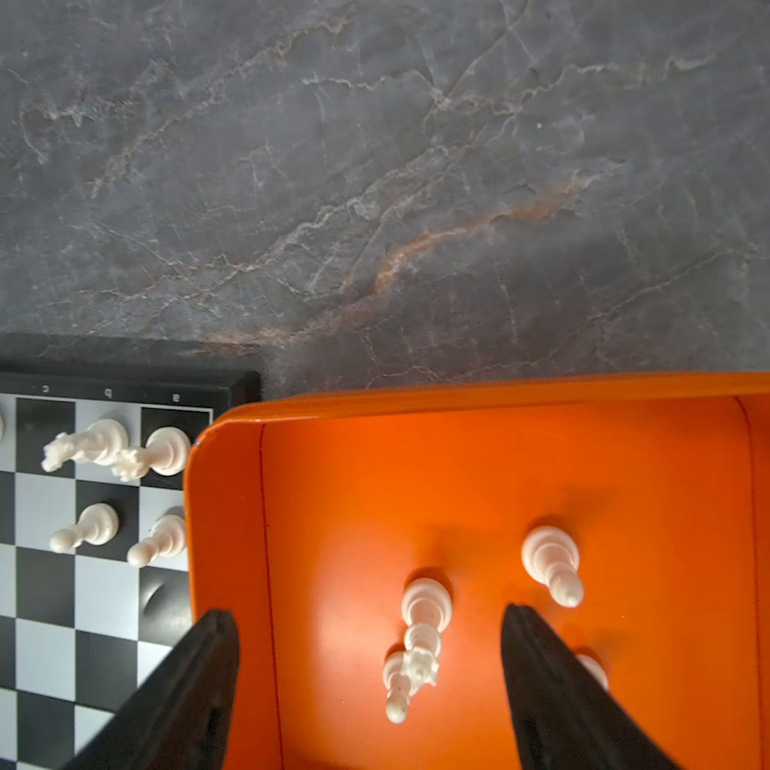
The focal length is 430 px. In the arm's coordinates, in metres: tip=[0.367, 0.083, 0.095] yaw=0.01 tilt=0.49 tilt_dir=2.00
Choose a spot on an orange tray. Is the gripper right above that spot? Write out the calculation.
Orange tray: at (729, 490)
Spot straight below the gripper: (406, 512)
Gap right in the image ≈ 0.114 m
Gap up in the image ≈ 0.013 m
Image right, in the arm's axes = (cos(yaw), sin(yaw)) = (cos(0.01), sin(0.01)) = (1.000, 0.010)
Image up, in the arm's axes = (-sin(yaw), cos(yaw)) = (-0.010, 1.000)
Move = gap right × image right + gap up × image up = 0.114 × (1.000, 0.010) + 0.013 × (-0.010, 1.000) = (0.114, 0.014) m
Target = tip + move = (0.367, 0.083) + (0.114, 0.014) = (0.481, 0.097) m
Length of the move = √(0.114² + 0.014²) = 0.115 m
Lined up (within 0.02 m)? 0.115 ≥ 0.02, so no
